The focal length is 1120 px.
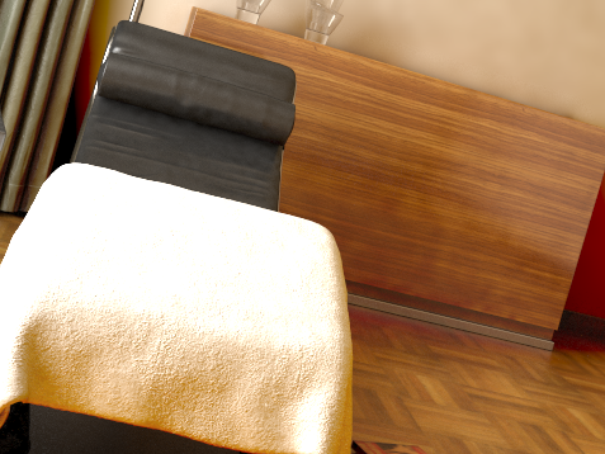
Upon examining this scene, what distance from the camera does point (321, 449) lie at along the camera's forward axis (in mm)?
2005

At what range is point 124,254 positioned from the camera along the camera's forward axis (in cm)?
213

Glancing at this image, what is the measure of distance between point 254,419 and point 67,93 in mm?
2392

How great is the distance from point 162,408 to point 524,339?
263 centimetres

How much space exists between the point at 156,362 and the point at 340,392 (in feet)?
1.08

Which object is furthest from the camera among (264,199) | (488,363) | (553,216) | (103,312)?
(553,216)

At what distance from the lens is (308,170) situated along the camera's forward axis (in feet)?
13.5

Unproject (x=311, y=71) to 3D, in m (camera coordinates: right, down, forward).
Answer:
(0.03, -0.56, 4.06)

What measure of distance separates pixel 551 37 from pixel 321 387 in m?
2.94

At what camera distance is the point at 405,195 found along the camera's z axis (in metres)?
4.20

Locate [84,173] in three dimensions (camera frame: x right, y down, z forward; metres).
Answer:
(-0.44, -0.11, 2.34)

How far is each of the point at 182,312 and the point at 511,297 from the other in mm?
2506

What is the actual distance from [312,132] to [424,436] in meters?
1.47

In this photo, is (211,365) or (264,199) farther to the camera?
(264,199)

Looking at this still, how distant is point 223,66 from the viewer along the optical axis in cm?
343

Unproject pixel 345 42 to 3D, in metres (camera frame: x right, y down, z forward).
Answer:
(0.17, -0.74, 4.49)

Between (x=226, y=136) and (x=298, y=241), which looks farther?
(x=226, y=136)

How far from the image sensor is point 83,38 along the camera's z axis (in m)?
4.12

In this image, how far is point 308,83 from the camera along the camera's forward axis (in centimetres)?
406

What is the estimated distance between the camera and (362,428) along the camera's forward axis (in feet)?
9.53

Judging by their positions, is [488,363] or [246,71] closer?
[246,71]

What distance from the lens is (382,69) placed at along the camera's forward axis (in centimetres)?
409

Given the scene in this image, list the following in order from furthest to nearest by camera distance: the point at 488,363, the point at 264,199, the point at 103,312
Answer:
the point at 488,363 → the point at 264,199 → the point at 103,312
